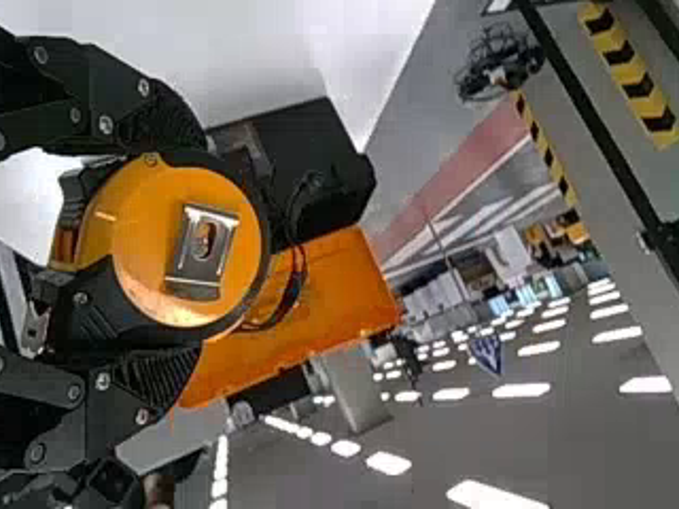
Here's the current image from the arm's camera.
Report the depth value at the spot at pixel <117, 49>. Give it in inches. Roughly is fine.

Approximately 17 inches.

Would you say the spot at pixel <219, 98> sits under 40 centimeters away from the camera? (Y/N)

N

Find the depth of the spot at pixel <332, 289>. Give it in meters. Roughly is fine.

The camera is 0.77 meters from the spot at pixel <332, 289>.

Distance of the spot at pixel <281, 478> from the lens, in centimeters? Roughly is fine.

Maybe 648 centimeters.

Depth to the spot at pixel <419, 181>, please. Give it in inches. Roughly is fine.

About 157 inches.

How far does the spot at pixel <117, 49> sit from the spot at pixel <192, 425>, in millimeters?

I get 1458 millimeters.

